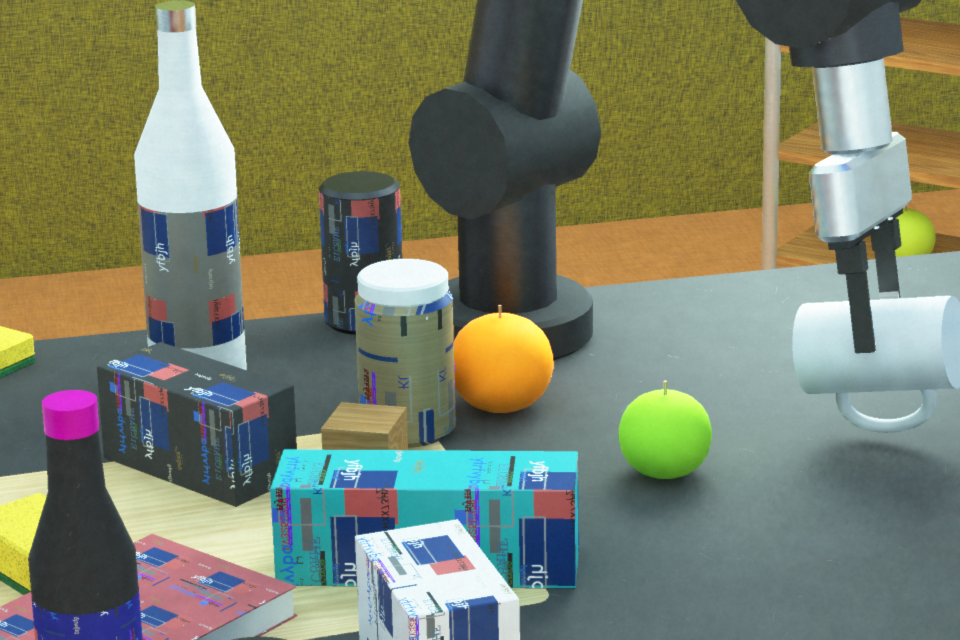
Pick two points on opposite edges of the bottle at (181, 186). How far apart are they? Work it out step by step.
True span ≈ 7.4 cm
Edges: (137, 189), (235, 183)
Span in the image = sqrt((235 - 137)^2 + (189 - 183)^2) = 98 px
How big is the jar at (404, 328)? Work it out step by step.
True span ≈ 12.7 cm
Edges: (402, 259), (407, 431)
Span in the image = sqrt((407 - 402)^2 + (431 - 259)^2) = 172 px
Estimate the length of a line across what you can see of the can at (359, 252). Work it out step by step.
True span ≈ 6.6 cm
Edges: (321, 254), (401, 251)
Span in the image = sqrt((401 - 321)^2 + (254 - 251)^2) = 80 px
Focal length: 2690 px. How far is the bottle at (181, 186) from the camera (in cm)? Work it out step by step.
Distance from the camera = focal length * true span / span in the image = 2690 * 7.4 / 98 = 203.1 cm
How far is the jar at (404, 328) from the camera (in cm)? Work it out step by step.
Distance from the camera = focal length * true span / span in the image = 2690 * 12.7 / 172 = 198.6 cm
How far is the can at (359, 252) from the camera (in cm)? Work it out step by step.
Distance from the camera = focal length * true span / span in the image = 2690 * 6.6 / 80 = 221.9 cm
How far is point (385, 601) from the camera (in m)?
1.598
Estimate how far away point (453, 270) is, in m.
4.438
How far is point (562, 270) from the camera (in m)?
4.426
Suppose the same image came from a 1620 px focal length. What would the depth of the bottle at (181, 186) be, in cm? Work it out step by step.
Distance from the camera = focal length * true span / span in the image = 1620 * 7.4 / 98 = 122.3 cm
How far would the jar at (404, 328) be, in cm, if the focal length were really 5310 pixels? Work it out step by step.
Distance from the camera = focal length * true span / span in the image = 5310 * 12.7 / 172 = 392.1 cm
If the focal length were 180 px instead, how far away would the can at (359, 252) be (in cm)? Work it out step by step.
Distance from the camera = focal length * true span / span in the image = 180 * 6.6 / 80 = 14.8 cm
